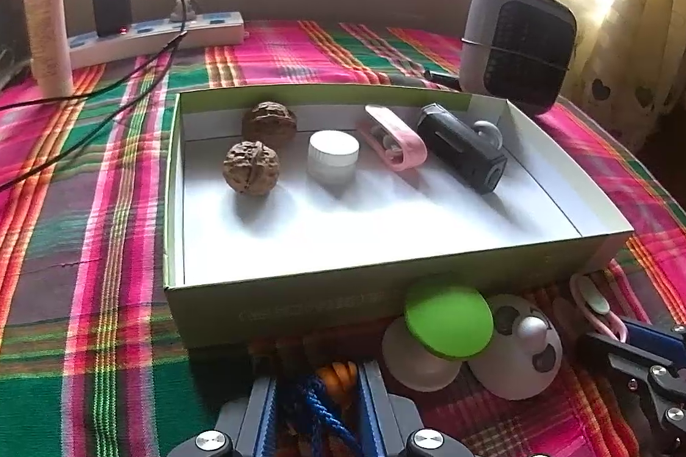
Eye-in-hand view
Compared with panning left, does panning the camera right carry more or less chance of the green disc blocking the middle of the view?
more
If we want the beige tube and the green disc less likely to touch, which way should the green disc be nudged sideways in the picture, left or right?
right
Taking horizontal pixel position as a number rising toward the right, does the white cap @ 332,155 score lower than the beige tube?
no
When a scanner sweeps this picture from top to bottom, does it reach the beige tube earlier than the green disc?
yes
